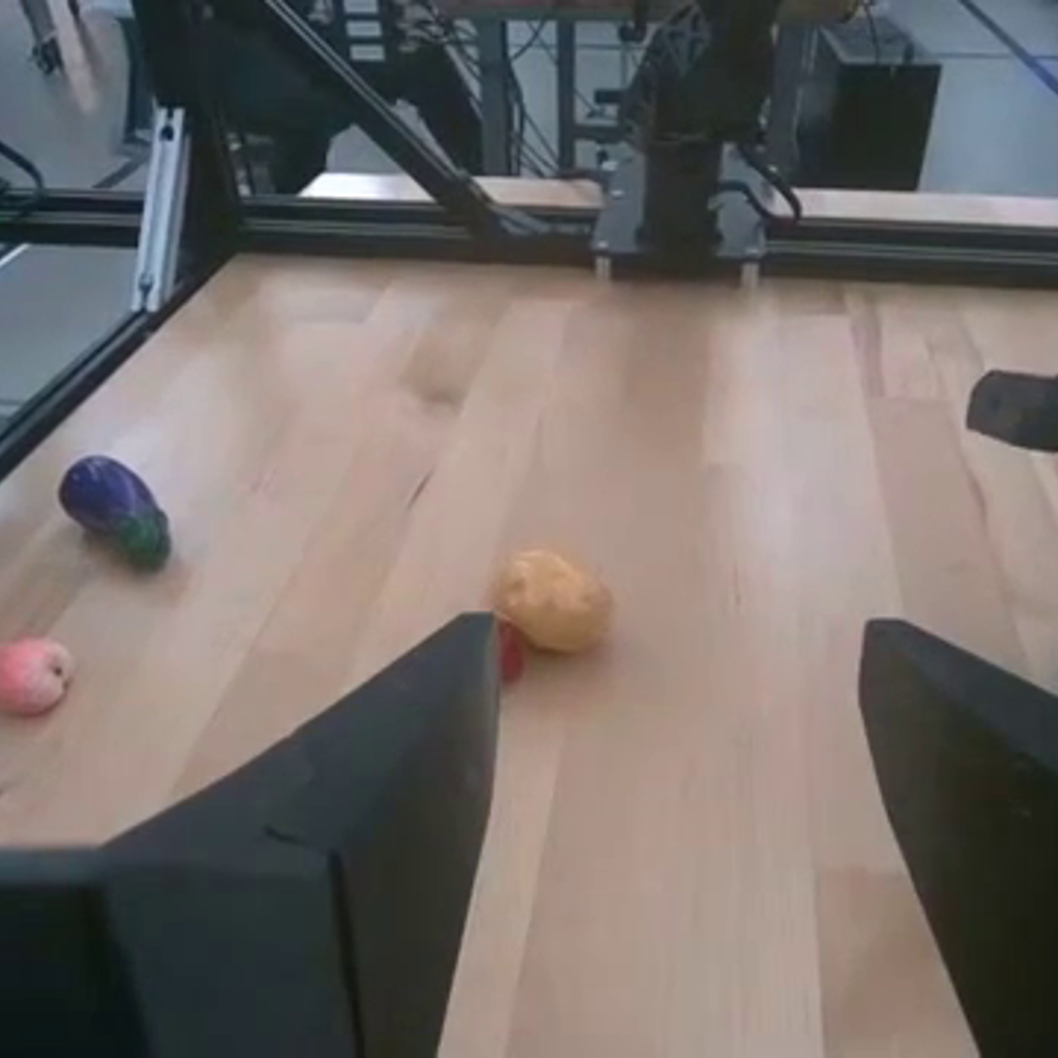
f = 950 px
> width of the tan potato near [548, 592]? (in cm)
Approximately 5.1 cm.
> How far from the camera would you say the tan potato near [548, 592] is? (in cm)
Approximately 38.9 cm.
